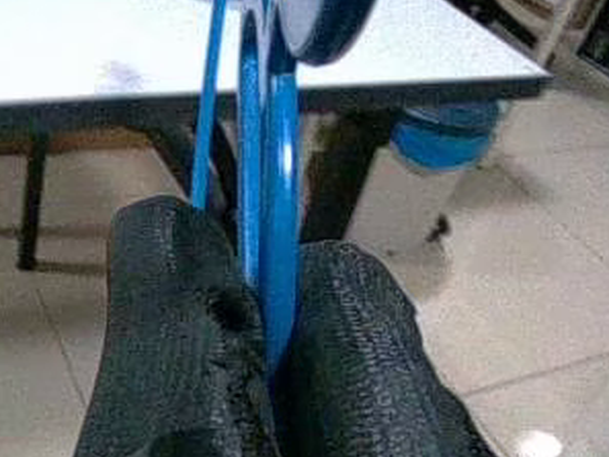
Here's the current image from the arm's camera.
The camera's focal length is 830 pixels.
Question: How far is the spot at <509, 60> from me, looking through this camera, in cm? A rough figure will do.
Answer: 46 centimeters.

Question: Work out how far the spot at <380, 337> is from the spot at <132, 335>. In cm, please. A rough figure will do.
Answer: 2 centimeters.

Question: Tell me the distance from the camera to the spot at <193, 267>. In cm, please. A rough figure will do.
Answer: 8 centimeters.

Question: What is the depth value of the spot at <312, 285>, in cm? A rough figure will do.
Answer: 8 centimeters.

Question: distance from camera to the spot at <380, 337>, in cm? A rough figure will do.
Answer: 7 centimeters.

